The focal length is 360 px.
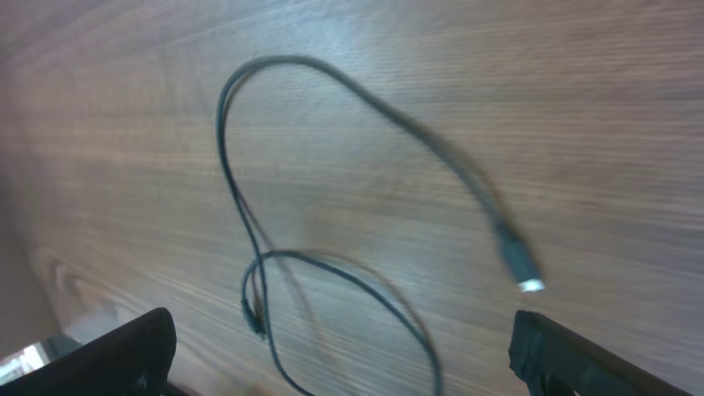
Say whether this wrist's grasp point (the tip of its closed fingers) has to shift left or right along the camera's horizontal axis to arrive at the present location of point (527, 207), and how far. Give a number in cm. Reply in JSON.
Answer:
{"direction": "right", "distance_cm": 9.0}

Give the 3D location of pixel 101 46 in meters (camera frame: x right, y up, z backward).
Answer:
(-0.224, 0.137, -0.321)

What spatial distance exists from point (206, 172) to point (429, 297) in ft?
0.681

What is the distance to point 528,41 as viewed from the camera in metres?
0.154

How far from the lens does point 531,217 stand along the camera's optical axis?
0.587 feet

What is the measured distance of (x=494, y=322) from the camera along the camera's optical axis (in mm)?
211

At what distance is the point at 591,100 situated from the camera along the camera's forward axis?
0.492 ft

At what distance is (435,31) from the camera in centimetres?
17.2

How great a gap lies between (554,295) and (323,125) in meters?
0.162

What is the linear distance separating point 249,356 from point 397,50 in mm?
339

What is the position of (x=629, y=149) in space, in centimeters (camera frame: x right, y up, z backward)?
(11.9, 2.0, -14.9)

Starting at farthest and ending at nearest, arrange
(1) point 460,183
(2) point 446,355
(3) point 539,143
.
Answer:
(2) point 446,355 → (1) point 460,183 → (3) point 539,143

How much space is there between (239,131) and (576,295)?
0.238 meters

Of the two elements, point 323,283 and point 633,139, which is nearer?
point 633,139

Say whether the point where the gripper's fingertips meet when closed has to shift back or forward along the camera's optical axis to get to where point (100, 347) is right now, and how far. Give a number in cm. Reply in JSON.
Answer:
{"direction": "back", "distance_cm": 2.6}

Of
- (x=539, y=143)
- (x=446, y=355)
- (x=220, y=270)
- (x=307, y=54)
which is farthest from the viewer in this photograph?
(x=220, y=270)

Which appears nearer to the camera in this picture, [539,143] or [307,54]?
[539,143]

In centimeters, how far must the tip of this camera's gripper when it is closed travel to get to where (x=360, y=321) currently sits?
18.5

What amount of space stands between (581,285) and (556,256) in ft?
0.061

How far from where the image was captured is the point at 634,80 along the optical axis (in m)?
0.140

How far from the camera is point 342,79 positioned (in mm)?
207

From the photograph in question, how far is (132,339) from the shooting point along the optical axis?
76mm

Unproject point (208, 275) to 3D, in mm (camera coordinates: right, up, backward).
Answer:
(-143, -80, -362)

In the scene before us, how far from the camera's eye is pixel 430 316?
9.19 inches

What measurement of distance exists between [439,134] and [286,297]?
0.196m

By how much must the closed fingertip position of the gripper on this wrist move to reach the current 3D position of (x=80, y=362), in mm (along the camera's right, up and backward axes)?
(-48, 5, 31)

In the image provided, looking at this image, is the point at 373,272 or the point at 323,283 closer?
the point at 373,272
